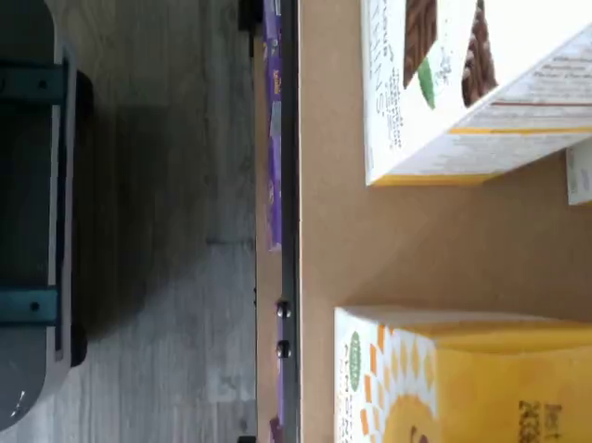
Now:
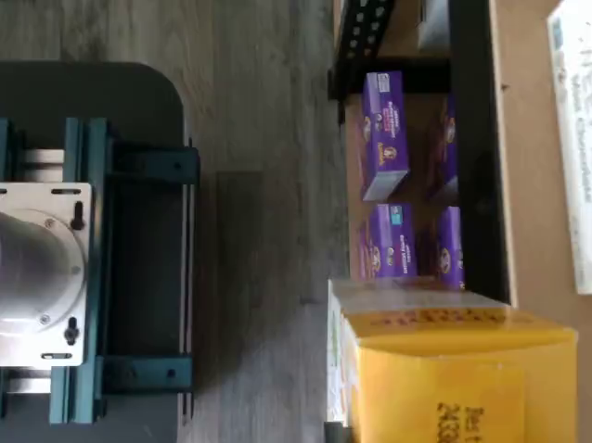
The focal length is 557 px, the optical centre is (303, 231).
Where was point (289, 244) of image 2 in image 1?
[196, 183]
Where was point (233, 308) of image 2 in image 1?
[135, 248]
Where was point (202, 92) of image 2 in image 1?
[102, 17]
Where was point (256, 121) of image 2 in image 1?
[161, 52]
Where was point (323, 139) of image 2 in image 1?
[233, 73]
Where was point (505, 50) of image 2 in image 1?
out of view
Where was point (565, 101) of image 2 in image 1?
out of view
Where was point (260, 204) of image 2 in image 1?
[165, 140]
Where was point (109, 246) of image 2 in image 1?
out of view
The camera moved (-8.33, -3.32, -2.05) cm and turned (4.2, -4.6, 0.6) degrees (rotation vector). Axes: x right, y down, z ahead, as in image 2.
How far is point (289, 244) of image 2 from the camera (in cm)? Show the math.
In image 1: (196, 183)
Lens distortion: small
Corrected for the turn = (196, 183) rotated by (-4.2, 4.6, -0.6) degrees = (242, 225)
Shift in x = 242 - 289 = -47 px
Pixels from centre = 242 - 303 = -61 px
Depth = (focal length × move right - pixels from centre × move ahead) / shift = (557 × (-8.33) - (-61) × (-2.05)) / (-47) = (-4639.81 - 125.05) / (-47) = -4764.86 / (-47) = 101.4 cm
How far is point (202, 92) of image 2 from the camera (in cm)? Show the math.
In image 1: (102, 17)
Lens distortion: small
Corrected for the turn = (102, 17) rotated by (-4.2, 4.6, -0.6) degrees = (154, 69)
Shift in x = 154 - 202 = -48 px
Pixels from centre = 154 - 303 = -149 px
Depth = (focal length × move right - pixels from centre × move ahead) / shift = (557 × (-8.33) - (-149) × (-2.05)) / (-48) = (-4639.81 - 305.45) / (-48) = -4945.26 / (-48) = 103.0 cm
